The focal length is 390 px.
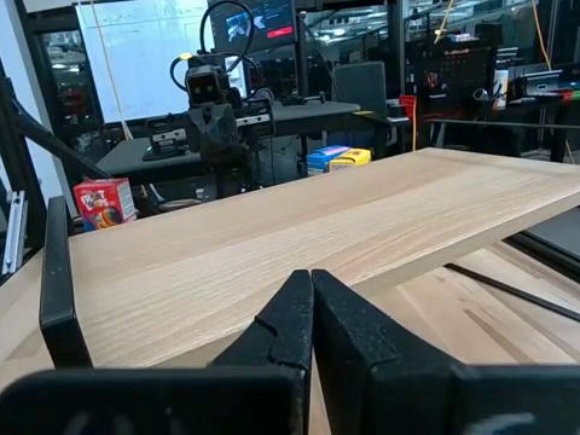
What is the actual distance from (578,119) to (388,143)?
4.224ft

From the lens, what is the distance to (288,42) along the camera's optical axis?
44.38 inches

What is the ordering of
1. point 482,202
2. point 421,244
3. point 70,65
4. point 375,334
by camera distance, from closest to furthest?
point 375,334
point 421,244
point 482,202
point 70,65

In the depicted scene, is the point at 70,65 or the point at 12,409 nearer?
the point at 12,409

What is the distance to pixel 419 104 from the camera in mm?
2414

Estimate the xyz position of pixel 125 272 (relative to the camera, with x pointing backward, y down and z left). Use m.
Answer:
(-0.234, 0.033, 0.100)

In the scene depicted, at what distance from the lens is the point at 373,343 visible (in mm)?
66

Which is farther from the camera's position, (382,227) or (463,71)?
(463,71)

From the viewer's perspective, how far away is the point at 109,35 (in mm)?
3011

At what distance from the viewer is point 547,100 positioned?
259.2cm

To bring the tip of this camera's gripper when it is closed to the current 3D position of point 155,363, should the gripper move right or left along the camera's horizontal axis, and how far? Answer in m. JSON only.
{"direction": "left", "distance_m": 0.060}

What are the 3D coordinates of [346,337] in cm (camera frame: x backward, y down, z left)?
(-7.0, 2.1, -1.0)

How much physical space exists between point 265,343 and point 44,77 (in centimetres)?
398.8

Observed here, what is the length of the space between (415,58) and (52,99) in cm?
294.2

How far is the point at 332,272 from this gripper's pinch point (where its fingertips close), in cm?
9.9

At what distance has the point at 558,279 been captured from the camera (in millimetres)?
448

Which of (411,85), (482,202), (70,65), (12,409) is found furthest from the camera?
(70,65)

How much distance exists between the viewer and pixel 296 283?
94mm

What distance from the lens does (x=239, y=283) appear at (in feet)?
0.675

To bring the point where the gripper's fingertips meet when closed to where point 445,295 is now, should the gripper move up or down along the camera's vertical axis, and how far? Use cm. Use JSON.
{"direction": "down", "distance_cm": 6.8}

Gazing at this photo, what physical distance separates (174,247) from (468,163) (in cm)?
29.2

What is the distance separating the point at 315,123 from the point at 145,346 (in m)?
1.042

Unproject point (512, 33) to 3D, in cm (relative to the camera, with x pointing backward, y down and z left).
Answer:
(-261.1, -121.4, -146.5)

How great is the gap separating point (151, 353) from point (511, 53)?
9.801 ft

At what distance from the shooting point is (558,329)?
37.0 centimetres

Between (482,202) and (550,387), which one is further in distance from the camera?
(482,202)

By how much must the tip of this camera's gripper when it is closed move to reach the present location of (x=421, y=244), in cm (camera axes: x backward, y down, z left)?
(-11.9, -0.3, -6.8)
